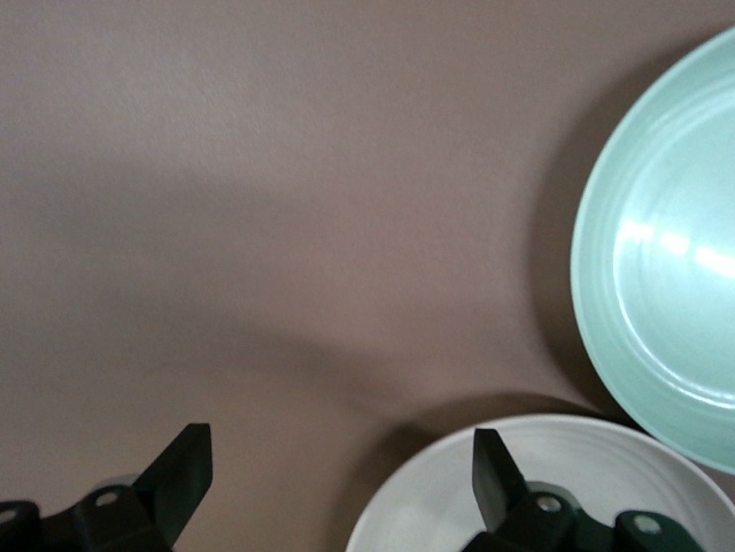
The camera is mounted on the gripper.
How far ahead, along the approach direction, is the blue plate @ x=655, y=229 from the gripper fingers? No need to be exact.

about 4 centimetres

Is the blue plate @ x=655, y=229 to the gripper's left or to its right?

right

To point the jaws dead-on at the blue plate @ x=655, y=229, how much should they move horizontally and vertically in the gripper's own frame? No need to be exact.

right by 14 centimetres / up by 8 centimetres

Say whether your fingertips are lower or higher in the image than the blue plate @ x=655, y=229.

lower

